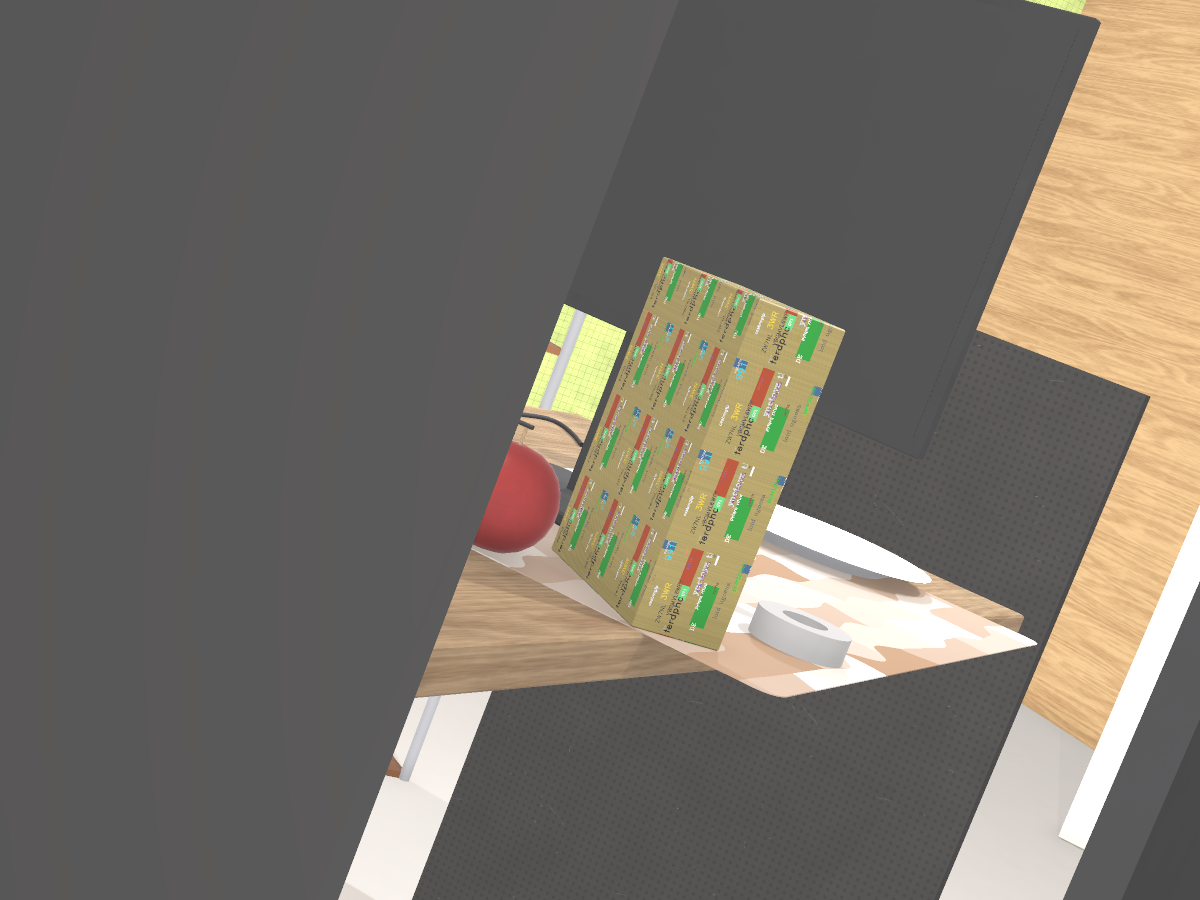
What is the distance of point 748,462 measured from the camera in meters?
1.141

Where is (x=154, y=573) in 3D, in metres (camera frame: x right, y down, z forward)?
(-0.223, 0.062, 0.972)

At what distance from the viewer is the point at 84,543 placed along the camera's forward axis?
994mm

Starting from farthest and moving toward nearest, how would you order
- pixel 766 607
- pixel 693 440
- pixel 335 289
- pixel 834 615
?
pixel 834 615, pixel 766 607, pixel 693 440, pixel 335 289

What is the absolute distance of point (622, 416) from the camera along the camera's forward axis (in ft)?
4.079

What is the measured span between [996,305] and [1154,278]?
2.070ft

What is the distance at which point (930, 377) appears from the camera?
130.7cm

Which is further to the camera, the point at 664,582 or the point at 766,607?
the point at 766,607

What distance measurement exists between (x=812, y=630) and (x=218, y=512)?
1.449 ft

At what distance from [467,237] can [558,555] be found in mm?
411

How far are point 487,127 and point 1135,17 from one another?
199.80 inches

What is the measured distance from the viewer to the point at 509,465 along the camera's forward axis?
117.2 centimetres

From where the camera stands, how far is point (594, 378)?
17.968 ft

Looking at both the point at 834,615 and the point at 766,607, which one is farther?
the point at 834,615

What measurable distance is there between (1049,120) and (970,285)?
0.391 feet

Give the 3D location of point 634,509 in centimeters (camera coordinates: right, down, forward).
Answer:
(2.1, 3.6, 118.6)

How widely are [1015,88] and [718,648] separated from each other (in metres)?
0.436

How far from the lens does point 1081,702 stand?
5046 millimetres

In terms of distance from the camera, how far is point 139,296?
38.88 inches

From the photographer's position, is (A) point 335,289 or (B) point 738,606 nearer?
(A) point 335,289

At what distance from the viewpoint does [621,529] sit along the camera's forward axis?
1.194 metres

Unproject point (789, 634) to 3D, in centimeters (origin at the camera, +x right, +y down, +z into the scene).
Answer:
(12.1, 11.8, 123.9)

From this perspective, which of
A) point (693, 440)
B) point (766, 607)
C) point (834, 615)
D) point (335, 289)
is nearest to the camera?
point (335, 289)
